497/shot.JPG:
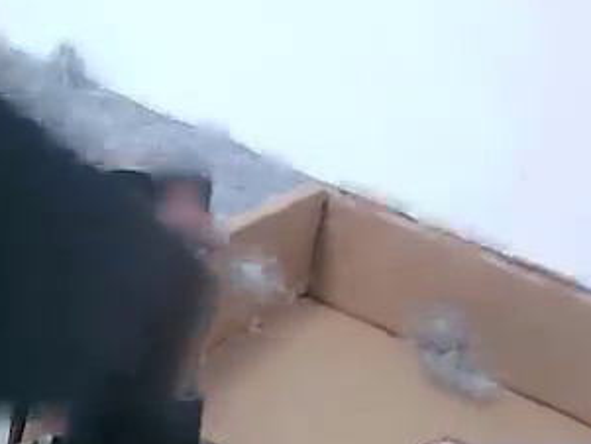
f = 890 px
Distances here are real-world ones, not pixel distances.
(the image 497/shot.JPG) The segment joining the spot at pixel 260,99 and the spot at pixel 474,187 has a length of 0.115 m.
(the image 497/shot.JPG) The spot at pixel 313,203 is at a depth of 0.307 m.
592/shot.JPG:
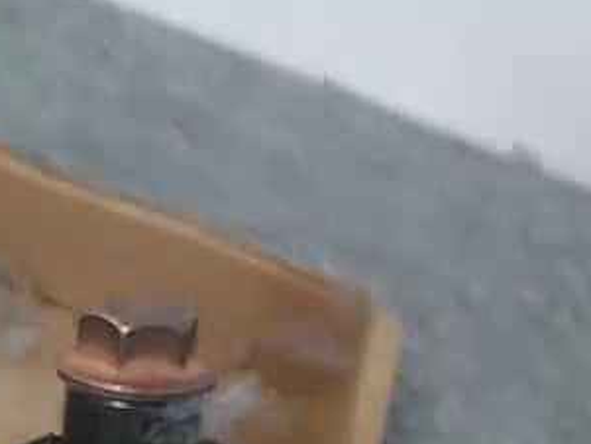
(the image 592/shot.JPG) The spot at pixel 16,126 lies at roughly 0.285 m from the camera.
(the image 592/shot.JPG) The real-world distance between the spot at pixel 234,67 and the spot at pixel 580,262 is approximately 0.137 m.
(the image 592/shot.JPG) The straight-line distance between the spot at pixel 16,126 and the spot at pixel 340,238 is 0.112 m.
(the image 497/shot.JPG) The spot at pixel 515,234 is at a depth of 0.426 m.
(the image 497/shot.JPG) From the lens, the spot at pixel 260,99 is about 0.462 m away.
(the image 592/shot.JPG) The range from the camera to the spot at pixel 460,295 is 0.289 m.
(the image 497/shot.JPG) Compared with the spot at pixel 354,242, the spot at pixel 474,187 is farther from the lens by 0.115 m.
